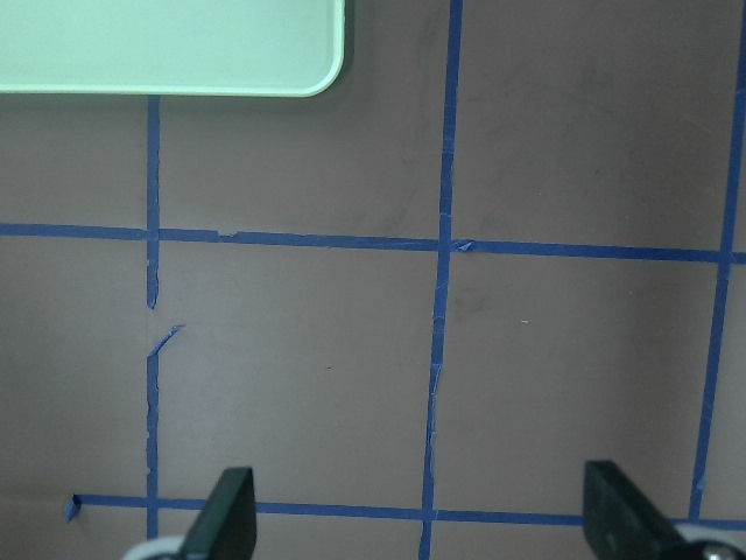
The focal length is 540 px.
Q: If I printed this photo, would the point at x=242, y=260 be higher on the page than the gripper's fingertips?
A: Yes.
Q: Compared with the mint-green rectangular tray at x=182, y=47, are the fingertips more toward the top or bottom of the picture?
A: The fingertips are nearer the bottom of the picture than the mint-green rectangular tray at x=182, y=47.
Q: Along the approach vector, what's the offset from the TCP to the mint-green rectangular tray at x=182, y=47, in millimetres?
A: Close to 295 millimetres.
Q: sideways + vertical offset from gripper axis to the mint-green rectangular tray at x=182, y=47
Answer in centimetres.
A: It's 17.0 centimetres to the left and 21.6 centimetres up.
